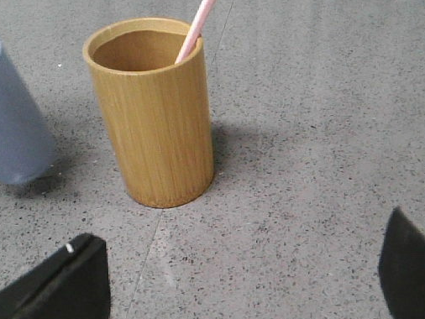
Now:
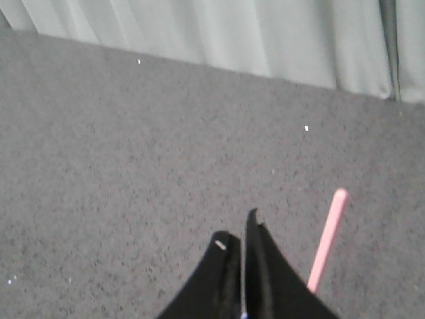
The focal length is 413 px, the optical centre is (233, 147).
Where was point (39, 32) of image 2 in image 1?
out of view
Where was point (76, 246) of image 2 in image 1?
out of view
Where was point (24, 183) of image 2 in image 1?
out of view
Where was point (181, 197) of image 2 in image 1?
out of view
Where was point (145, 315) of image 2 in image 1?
out of view
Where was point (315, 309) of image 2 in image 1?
on the gripper
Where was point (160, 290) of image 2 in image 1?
out of view
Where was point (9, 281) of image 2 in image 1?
out of view
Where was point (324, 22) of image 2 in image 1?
out of view
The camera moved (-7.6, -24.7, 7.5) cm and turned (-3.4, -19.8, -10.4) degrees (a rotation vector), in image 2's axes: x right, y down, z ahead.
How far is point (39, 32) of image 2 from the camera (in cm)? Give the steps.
Match in image 1: out of view, so can't triangulate
Estimated depth ≈ 96.6 cm
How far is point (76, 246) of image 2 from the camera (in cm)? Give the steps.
Match in image 1: out of view, so can't triangulate
Estimated depth ≈ 50.9 cm
